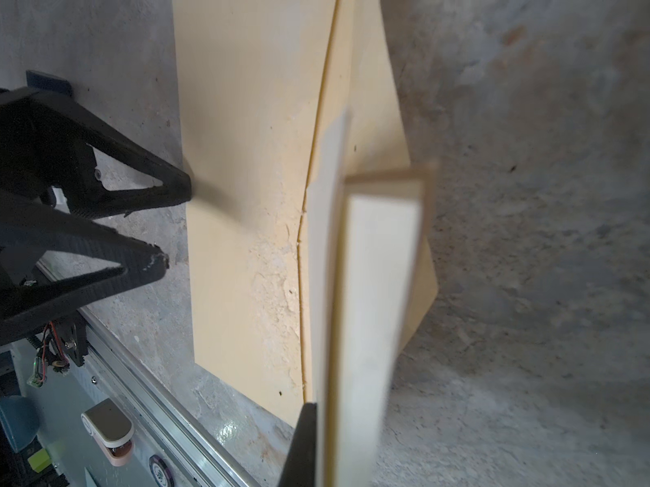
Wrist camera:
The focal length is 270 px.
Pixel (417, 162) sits 10.5 cm from the camera.
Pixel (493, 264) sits 9.9 cm from the camera.
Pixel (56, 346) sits 31.8 cm from the camera.
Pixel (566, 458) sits 9.6 cm from the camera.
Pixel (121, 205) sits 16.1 cm from the camera.
